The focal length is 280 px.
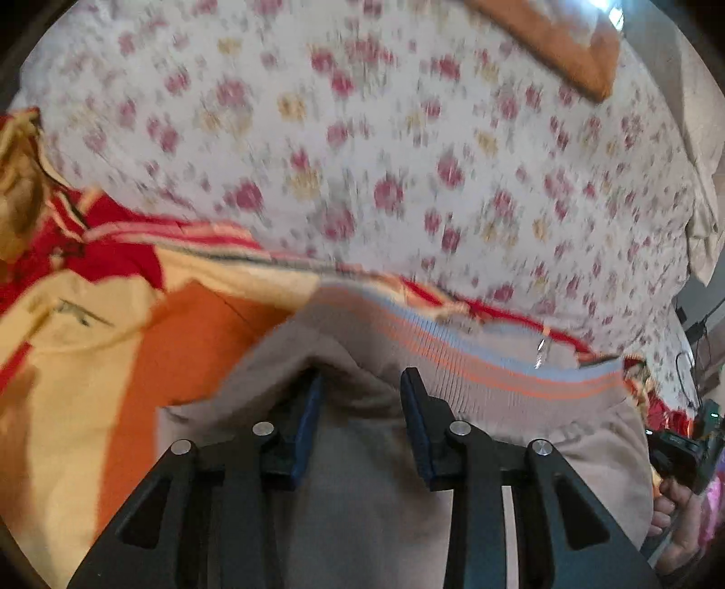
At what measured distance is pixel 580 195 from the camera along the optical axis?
10.39 inches

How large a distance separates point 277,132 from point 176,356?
7.20 inches

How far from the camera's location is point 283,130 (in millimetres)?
188

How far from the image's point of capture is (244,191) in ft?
0.669

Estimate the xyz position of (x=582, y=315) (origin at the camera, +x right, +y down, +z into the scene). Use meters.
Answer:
(0.325, 0.017, 0.318)

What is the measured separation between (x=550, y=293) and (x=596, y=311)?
0.140 metres

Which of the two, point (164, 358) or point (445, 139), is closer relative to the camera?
point (164, 358)

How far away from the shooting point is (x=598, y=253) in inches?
11.32

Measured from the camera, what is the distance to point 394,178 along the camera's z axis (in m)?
0.217

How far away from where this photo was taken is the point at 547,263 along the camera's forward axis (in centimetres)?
27.1

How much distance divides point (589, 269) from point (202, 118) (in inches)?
18.95

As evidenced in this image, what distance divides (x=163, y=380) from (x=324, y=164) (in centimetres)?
19.3

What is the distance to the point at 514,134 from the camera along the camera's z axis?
22.1 centimetres

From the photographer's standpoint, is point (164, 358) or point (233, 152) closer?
point (164, 358)

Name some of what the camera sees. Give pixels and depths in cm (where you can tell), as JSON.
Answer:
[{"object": "floral bedsheet", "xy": [362, 159], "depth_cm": 20.7}, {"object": "grey jacket", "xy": [371, 458], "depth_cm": 11.2}, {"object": "orange-edged pillow", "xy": [567, 50]}]

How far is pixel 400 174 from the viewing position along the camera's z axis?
21.6cm

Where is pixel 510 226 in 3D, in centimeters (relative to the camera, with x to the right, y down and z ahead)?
(15.1, -7.9, 24.8)

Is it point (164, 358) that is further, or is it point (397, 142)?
point (397, 142)
